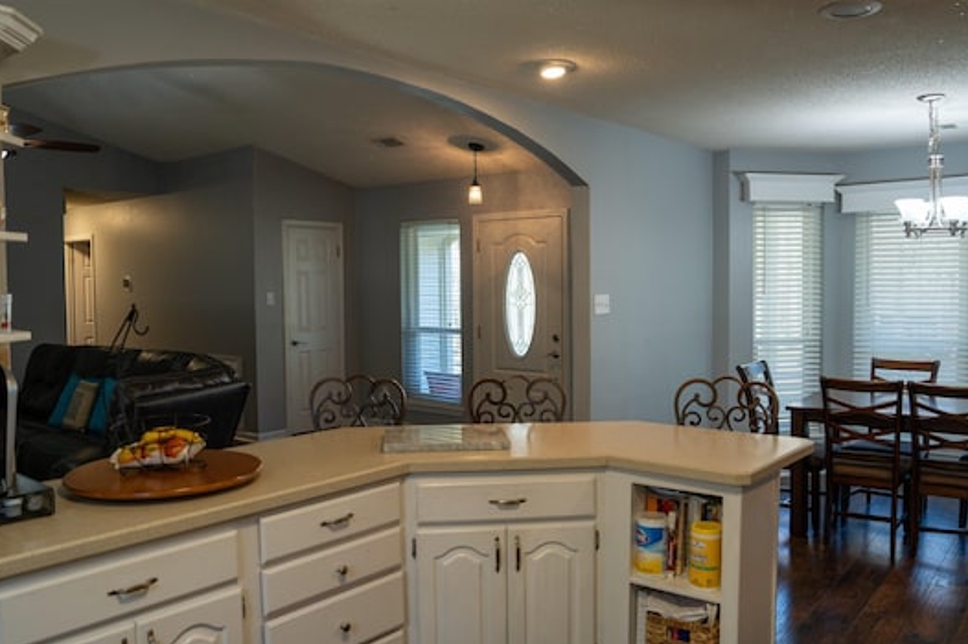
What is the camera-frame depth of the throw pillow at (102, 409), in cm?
512.9
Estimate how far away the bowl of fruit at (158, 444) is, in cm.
213.7
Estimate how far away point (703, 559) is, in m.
2.328
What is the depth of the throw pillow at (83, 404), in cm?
527.7
